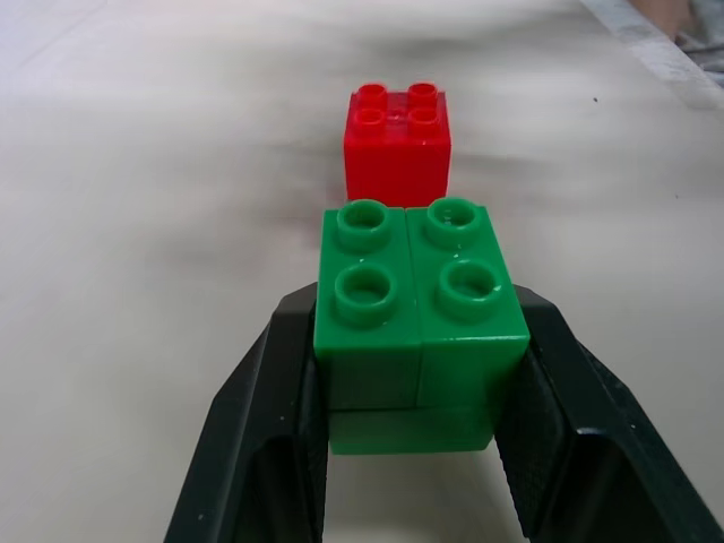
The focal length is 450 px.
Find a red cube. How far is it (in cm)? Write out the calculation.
Position in the image: (398, 144)
Edge pixels: (344, 145), (450, 145)
Span in the image = 450 − 344 = 106 px
Actual span ≈ 3.0 cm
Distance from the camera = focal length × actual span / span in the image = 450 × 3.0 / 106 = 12.7 cm
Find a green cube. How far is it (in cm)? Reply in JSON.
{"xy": [365, 321], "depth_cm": 6.6}
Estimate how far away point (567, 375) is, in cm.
6.3
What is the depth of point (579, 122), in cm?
19.0
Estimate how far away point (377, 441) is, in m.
0.08
